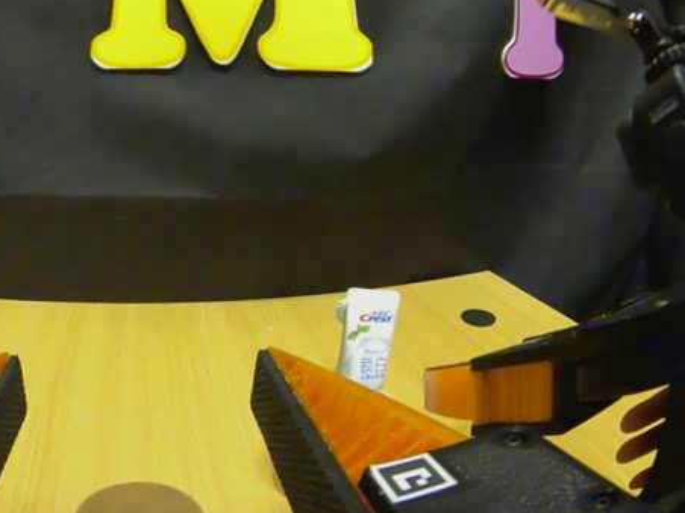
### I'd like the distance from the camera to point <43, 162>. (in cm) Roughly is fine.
about 45 cm

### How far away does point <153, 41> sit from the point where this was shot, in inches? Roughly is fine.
about 18 in

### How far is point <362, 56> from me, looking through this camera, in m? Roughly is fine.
about 0.57 m

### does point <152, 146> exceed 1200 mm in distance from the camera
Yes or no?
no

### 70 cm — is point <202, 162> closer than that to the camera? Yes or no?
yes

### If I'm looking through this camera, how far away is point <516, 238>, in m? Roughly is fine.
about 0.82 m

